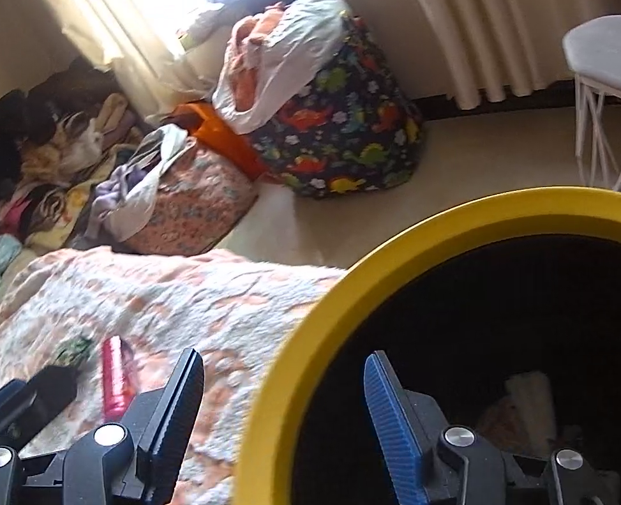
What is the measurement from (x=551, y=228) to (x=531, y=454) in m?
0.171

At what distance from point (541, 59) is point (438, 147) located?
46.5 cm

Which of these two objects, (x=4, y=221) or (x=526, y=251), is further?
(x=4, y=221)

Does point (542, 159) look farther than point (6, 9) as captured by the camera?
No

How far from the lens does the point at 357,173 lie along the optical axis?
1153 millimetres

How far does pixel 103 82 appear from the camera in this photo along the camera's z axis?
1599 millimetres

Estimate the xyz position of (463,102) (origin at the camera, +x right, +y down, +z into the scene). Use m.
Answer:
(0.467, -0.453, 1.065)

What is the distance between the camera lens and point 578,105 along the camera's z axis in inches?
22.18

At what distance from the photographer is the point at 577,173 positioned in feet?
2.836

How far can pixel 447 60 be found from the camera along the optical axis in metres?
0.982

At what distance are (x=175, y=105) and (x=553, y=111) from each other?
4.999 feet

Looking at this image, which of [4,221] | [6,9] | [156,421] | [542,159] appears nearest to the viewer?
[156,421]

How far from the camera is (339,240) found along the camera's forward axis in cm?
114.8

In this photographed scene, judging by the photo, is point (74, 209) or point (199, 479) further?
point (74, 209)

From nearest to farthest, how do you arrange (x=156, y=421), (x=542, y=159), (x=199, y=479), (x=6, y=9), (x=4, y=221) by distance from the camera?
(x=156, y=421), (x=199, y=479), (x=542, y=159), (x=4, y=221), (x=6, y=9)

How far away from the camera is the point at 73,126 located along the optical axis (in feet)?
4.788

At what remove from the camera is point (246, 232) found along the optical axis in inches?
56.71

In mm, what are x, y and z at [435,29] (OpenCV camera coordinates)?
(355, -617, 921)

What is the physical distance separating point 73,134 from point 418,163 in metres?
1.443

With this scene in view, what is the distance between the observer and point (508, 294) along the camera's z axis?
0.749 ft

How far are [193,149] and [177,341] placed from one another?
4.196ft

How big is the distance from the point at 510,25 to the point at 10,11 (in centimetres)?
293.0

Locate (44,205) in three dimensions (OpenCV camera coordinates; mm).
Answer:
(-1163, -218, 1433)
